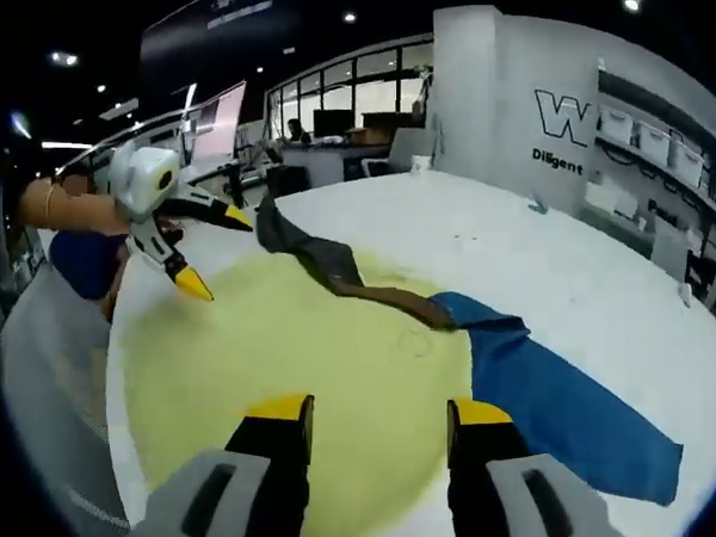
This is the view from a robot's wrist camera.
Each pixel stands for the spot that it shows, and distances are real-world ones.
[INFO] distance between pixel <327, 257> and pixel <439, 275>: 15.4 centimetres
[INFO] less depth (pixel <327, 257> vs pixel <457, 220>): pixel <327, 257>
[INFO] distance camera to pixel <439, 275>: 33.8 centimetres
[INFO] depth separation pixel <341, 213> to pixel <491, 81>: 107.8 centimetres
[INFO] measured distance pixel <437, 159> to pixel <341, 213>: 229.4 centimetres
